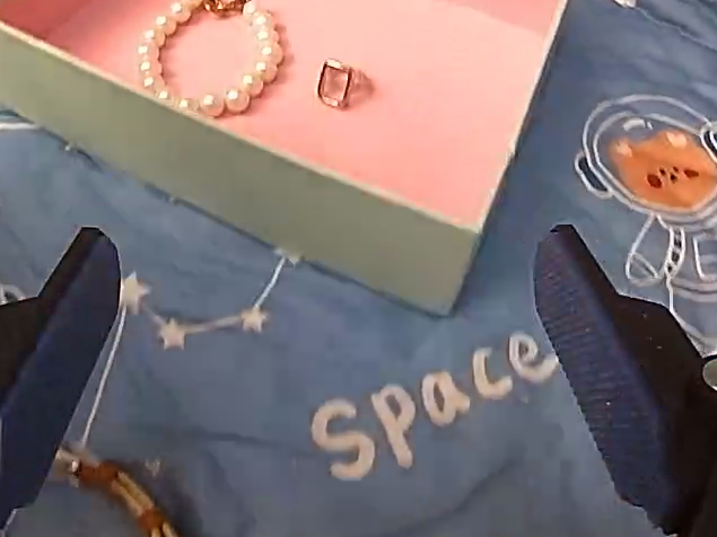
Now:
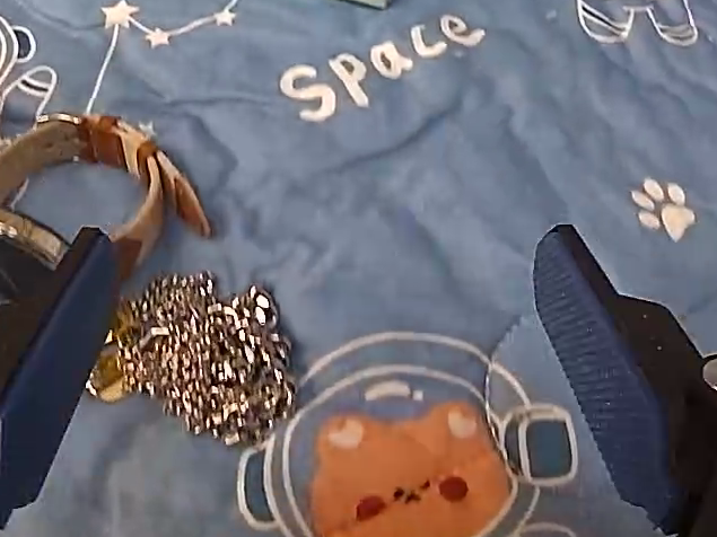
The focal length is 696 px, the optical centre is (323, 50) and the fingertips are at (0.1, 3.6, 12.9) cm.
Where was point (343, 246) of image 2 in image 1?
out of view
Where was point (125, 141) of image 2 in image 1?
[128, 504]
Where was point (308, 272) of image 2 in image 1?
out of view
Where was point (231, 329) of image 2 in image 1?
out of view
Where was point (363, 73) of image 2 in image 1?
[410, 417]
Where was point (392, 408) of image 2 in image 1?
out of view
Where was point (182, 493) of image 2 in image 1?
out of view
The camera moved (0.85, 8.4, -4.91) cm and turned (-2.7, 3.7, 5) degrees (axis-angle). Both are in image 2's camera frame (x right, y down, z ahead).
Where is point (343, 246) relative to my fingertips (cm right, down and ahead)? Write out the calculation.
Same point in image 1: out of view, so can't triangulate
Depth ≈ 18.4 cm
Right of the camera = (x - centre x) * depth / focal length = (343 - 323) * 18.4 / 696 = 0.5 cm
Down from the camera = (y - centre y) * depth / focal length = (246 - 50) * 18.4 / 696 = 5.2 cm
Offset = (right, down, depth) - fingertips = (0.5, 5.2, 18.4) - (0.1, 3.6, 12.9) = (0.4, 1.6, 5.5) cm
Would closing now pinch that exact spot? no
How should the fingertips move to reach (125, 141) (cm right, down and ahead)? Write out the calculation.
Same point in image 1: (128, 504)
Lens distortion: too large to triangulate
Depth ≈ 19.7 cm
Right of the camera ≈ -5.8 cm
Down from the camera ≈ 2.7 cm
Offset = (right, down, depth) - fingertips = (-5.8, 2.7, 19.7) - (0.1, 3.6, 12.9) = (-5.9, -0.9, 6.8) cm
Would closing now pinch that exact spot? no
